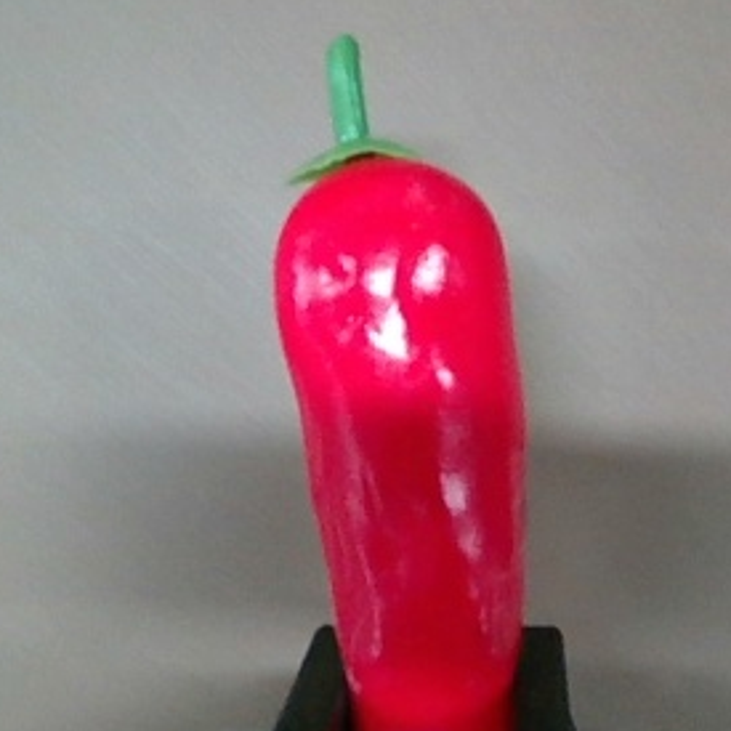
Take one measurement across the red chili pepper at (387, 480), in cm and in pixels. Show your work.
Real span ≈ 2.8 cm
Edge pixels: (311, 487), (522, 468)
Span in the image = sqrt((522 - 311)^2 + (487 - 468)^2) = 212 px
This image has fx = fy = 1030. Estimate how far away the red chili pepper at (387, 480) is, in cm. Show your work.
Depth = focal length * real span / span in the image = 1030 * 2.8 / 212 = 13.6 cm
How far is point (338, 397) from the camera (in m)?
0.13
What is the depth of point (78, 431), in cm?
18.6
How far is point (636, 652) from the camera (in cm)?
18.6
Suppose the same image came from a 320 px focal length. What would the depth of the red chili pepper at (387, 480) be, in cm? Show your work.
Depth = focal length * real span / span in the image = 320 * 2.8 / 212 = 4.2 cm
